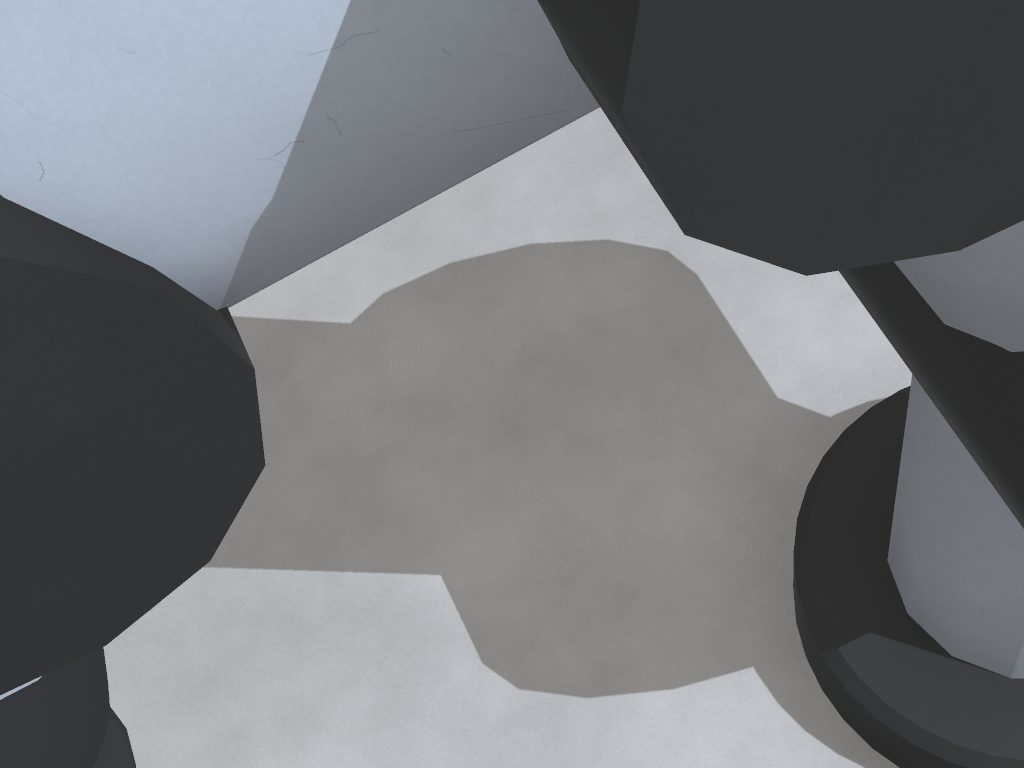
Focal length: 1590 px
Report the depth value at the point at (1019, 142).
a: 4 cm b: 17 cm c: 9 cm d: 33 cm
b: 17 cm
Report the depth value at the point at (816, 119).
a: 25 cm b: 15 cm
b: 15 cm
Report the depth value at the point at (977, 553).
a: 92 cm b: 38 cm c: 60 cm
b: 38 cm
